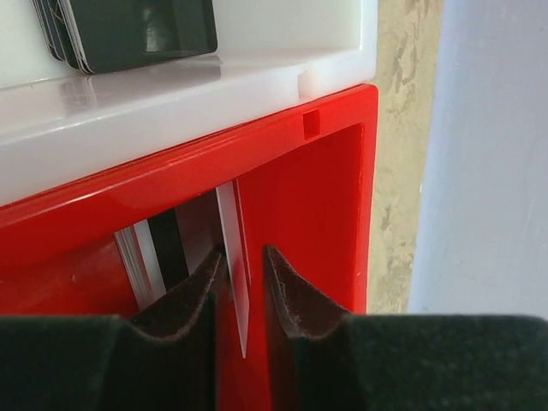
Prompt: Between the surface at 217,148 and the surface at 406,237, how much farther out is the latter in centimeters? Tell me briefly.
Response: The surface at 406,237 is 30.8 cm farther back.

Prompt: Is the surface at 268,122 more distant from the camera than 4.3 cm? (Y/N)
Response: Y

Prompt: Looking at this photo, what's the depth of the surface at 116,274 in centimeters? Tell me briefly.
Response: The camera is 15.4 cm from the surface at 116,274.

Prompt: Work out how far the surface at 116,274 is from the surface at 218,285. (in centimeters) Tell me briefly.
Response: Approximately 7.0 cm.

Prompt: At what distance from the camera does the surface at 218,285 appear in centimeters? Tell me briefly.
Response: Close to 10.7 cm.

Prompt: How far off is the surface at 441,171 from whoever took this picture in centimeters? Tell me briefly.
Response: The depth is 38.9 cm.

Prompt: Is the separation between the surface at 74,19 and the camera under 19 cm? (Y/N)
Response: Y

